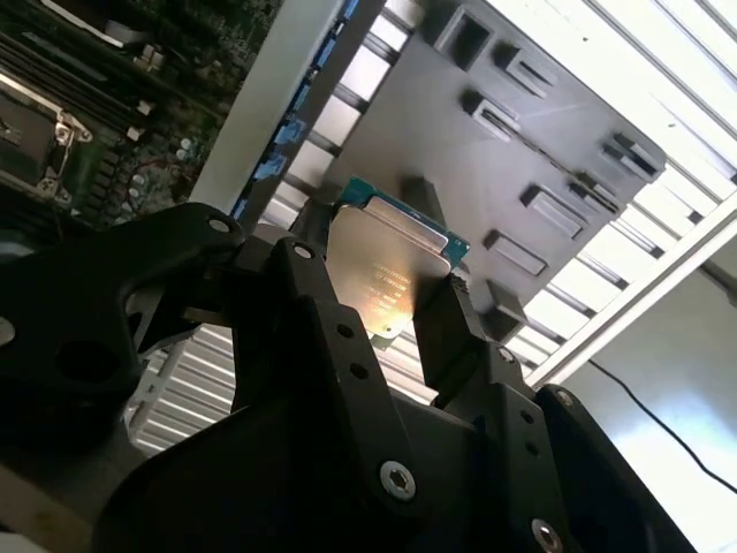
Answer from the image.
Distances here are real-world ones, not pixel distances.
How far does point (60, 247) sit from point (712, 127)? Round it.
43cm
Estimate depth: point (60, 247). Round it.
8cm
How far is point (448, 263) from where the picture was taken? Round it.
15cm
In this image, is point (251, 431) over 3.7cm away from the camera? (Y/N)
Y
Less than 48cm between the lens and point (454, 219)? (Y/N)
Y
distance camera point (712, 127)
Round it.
35cm
